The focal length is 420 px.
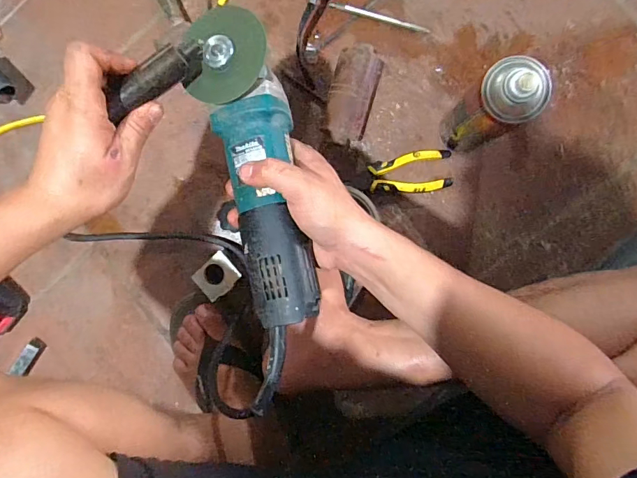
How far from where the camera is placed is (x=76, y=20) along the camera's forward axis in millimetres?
643

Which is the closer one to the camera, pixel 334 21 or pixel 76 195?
pixel 76 195

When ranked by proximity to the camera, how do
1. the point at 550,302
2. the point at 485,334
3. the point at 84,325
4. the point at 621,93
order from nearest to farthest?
the point at 485,334
the point at 550,302
the point at 621,93
the point at 84,325

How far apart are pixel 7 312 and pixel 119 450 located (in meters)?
0.480

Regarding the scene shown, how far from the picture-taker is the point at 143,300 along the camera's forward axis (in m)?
0.653

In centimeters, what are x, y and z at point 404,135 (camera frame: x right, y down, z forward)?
(12.3, -14.9, 61.3)

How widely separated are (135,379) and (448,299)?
1.751 ft

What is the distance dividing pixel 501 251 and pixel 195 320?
17.91 inches

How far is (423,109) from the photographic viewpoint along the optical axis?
607 mm

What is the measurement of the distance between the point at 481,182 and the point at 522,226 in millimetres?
84

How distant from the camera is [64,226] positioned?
327 mm

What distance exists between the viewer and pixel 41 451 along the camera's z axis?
246mm

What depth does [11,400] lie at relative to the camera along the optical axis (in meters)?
0.264

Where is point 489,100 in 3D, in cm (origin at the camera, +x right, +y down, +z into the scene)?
(16.7, -13.5, 41.9)

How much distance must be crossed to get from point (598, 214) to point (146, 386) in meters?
0.719

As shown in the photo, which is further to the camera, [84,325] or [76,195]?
[84,325]

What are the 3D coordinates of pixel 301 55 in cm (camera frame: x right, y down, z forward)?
(-2.6, -27.1, 62.0)

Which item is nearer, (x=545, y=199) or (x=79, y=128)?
(x=79, y=128)

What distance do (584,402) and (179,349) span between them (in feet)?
1.649

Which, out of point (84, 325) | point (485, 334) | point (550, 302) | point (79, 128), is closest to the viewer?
point (79, 128)

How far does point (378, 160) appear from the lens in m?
0.617

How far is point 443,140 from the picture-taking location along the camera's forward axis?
23.76 inches

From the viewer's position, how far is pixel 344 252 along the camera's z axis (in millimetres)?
378
